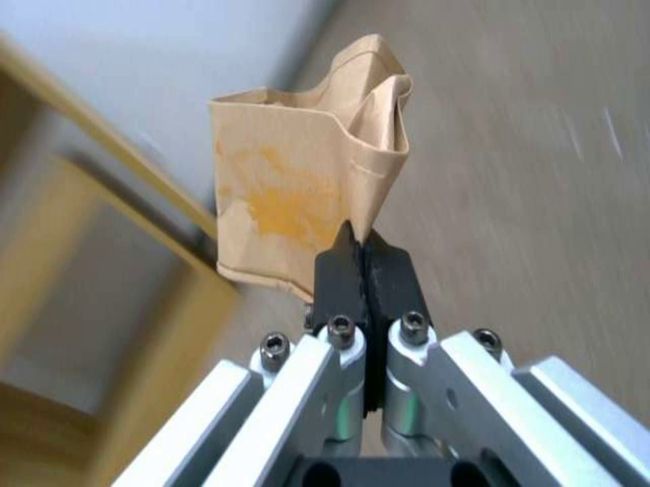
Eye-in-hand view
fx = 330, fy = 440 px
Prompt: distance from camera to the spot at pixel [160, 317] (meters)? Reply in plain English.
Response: It's 0.900 m away.

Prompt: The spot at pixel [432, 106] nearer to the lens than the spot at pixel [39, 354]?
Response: Yep

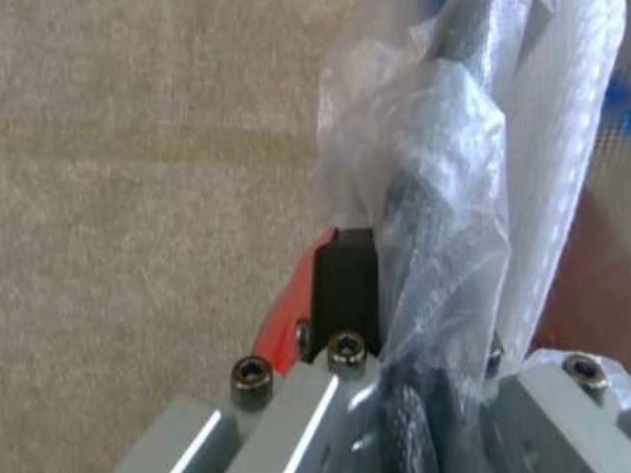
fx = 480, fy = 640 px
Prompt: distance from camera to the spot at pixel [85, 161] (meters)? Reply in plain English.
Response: It's 0.509 m away.

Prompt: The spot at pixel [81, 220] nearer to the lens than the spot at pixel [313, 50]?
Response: Yep

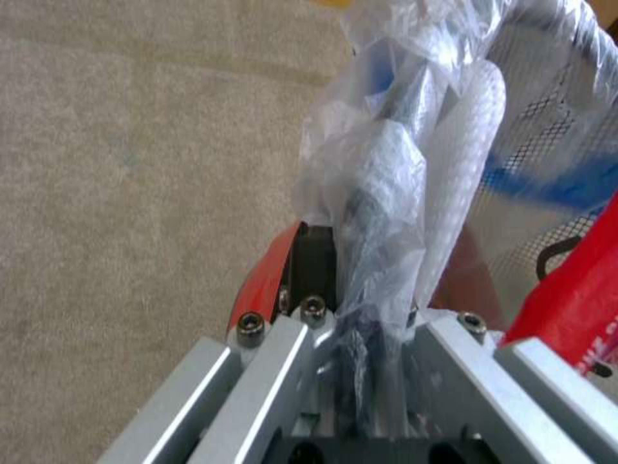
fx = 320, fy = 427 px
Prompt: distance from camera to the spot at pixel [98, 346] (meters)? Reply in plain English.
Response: It's 0.393 m away.

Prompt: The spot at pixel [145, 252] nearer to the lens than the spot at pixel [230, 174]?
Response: Yep

